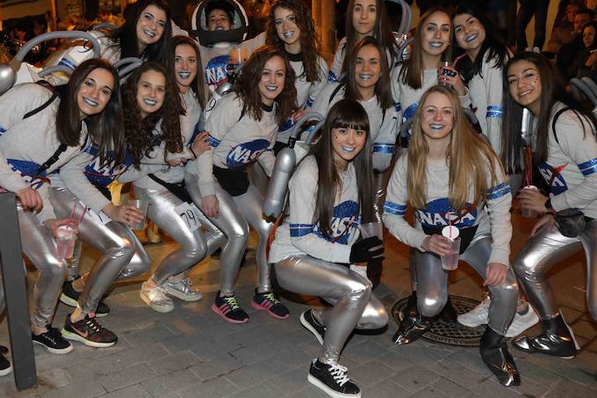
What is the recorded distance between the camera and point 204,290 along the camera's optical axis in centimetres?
476

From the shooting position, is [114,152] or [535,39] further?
[535,39]

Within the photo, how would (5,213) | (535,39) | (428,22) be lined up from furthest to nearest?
(535,39) > (428,22) > (5,213)

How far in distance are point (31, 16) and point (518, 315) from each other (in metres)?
24.2

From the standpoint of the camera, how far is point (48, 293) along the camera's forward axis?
133 inches

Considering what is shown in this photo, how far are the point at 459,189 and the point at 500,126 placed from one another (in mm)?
733

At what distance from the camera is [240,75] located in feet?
13.9

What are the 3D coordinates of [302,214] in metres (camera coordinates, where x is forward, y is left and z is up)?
(3.30, -0.02, -0.10)

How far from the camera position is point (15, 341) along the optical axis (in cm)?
299

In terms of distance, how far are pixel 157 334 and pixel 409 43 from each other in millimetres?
3027

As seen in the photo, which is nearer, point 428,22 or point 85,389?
point 85,389

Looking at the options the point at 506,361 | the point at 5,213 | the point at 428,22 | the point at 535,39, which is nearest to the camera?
the point at 5,213

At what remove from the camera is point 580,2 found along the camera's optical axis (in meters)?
8.83

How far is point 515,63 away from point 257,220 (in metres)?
2.20

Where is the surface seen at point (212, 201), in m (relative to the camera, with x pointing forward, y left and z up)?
(4.12, 0.67, -0.02)

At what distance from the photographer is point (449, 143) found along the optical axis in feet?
11.3

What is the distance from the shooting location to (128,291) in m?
4.70

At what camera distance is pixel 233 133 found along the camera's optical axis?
4.19m

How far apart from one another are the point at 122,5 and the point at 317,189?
11.7 metres

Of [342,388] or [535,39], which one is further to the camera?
[535,39]

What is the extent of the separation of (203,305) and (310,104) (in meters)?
1.94

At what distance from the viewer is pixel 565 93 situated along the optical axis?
11.1 ft

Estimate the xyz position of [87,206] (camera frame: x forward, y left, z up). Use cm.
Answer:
(370, 148, -5)
